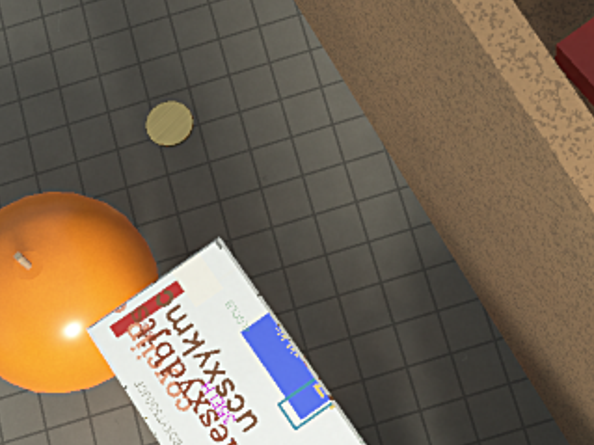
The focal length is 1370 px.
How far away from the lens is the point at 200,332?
311 mm

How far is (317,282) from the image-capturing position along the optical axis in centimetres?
50.2

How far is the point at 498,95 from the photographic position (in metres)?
0.293

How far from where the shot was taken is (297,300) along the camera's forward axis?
0.501 m
